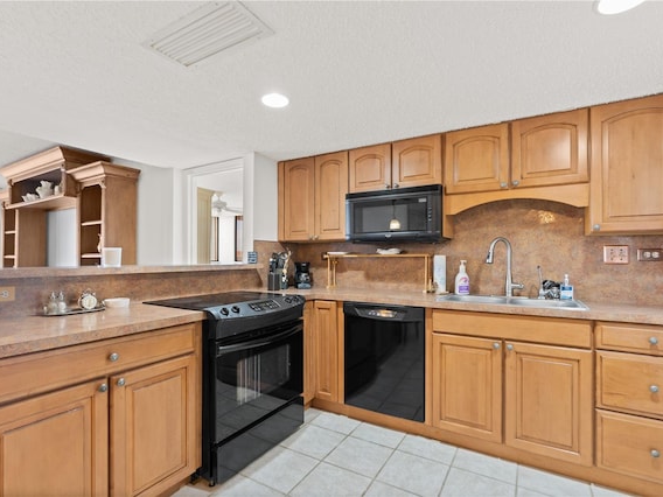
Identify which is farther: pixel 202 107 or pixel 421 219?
pixel 421 219

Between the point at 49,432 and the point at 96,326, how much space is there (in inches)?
15.3

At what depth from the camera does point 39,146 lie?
136 inches

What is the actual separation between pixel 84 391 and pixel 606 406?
2.41m

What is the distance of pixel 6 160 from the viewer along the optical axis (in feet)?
12.4

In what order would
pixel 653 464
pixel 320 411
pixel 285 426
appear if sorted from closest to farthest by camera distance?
pixel 653 464, pixel 285 426, pixel 320 411

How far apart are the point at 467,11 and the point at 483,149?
4.13 ft

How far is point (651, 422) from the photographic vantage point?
1694 millimetres

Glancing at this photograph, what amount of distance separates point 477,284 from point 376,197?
1.01 metres

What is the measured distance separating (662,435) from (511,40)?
196cm

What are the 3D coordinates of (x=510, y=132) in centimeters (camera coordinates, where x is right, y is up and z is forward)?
(119, 77, 232)

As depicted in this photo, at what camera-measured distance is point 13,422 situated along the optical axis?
1.14m

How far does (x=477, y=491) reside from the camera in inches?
69.1

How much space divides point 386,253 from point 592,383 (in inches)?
60.1

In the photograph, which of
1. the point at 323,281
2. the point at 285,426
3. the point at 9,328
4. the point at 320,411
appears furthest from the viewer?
the point at 323,281

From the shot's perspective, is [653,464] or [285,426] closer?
[653,464]

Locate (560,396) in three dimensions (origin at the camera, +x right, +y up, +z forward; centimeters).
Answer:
(123, -79, 189)

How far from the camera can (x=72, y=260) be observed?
408 cm

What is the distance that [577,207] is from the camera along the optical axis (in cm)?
222

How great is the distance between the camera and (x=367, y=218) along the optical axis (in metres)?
2.79

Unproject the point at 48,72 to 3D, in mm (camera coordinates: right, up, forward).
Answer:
(-1373, 853, 1685)

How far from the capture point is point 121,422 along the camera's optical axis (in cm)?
145

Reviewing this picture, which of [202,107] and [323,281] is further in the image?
[323,281]
